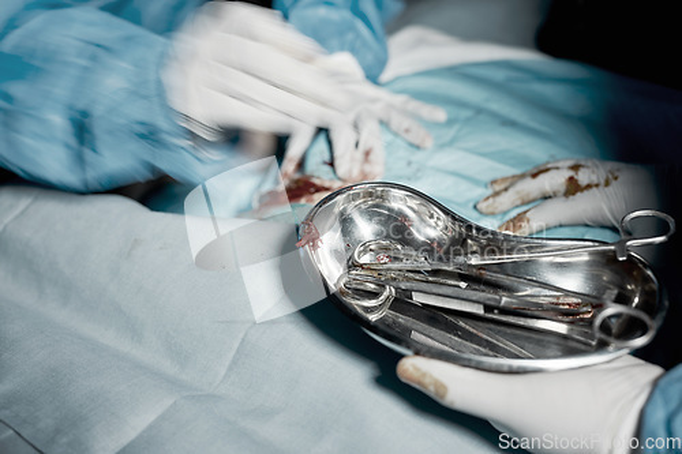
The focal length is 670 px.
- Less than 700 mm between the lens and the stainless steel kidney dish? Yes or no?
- yes
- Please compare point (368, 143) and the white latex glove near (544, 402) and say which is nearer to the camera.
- The nearer one is the white latex glove near (544, 402).
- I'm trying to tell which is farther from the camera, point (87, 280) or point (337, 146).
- Probably point (337, 146).
